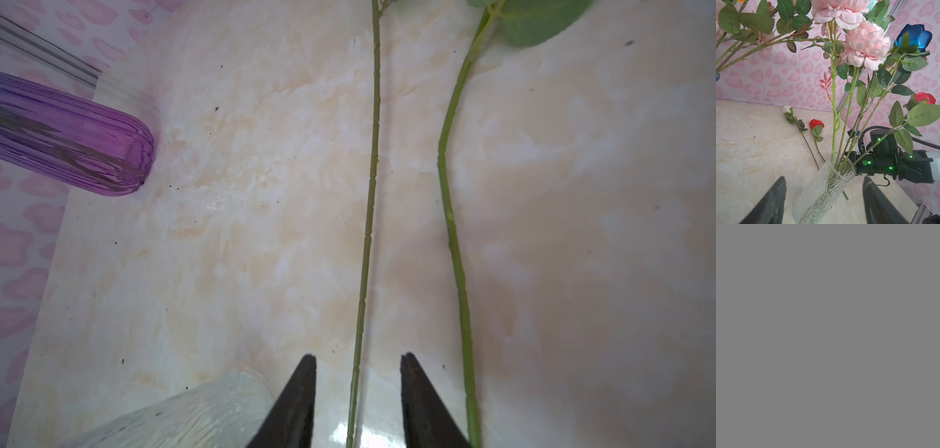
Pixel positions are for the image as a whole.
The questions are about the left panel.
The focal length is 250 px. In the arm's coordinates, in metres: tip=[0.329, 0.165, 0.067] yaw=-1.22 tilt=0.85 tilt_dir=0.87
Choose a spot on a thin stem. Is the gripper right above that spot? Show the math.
Thin stem: pixel (371, 186)
Spot straight below the gripper: (402, 341)
Error right in the image ≈ -0.016 m
Error up in the image ≈ 0.091 m
Image right, in the arm's axes = (cos(yaw), sin(yaw)) = (cos(-1.22), sin(-1.22)) = (0.344, -0.939)
Image up, in the arm's axes = (-sin(yaw), cos(yaw)) = (0.939, 0.344)
Move = error right × image right + error up × image up = -0.016 × (0.344, -0.939) + 0.091 × (0.939, 0.344) = (0.080, 0.046) m
Goal = tip + move = (0.329, 0.165) + (0.080, 0.046) = (0.409, 0.211) m
Distance to move = √(0.080² + 0.046²) = 0.092 m
Lined up (within 0.02 m)? 0.092 ≥ 0.02, so no
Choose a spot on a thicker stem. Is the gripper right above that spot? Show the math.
Thicker stem: pixel (449, 209)
Spot straight below the gripper: (402, 341)
Error right in the image ≈ 0.032 m
Error up in the image ≈ 0.068 m
Image right, in the arm's axes = (cos(yaw), sin(yaw)) = (cos(-1.22), sin(-1.22)) = (0.344, -0.939)
Image up, in the arm's axes = (-sin(yaw), cos(yaw)) = (0.939, 0.344)
Move = error right × image right + error up × image up = 0.032 × (0.344, -0.939) + 0.068 × (0.939, 0.344) = (0.075, -0.007) m
Goal = tip + move = (0.329, 0.165) + (0.075, -0.007) = (0.404, 0.158) m
Distance to move = √(0.075² + (-0.007)²) = 0.075 m
Lined up (within 0.02 m)? 0.075 ≥ 0.02, so no
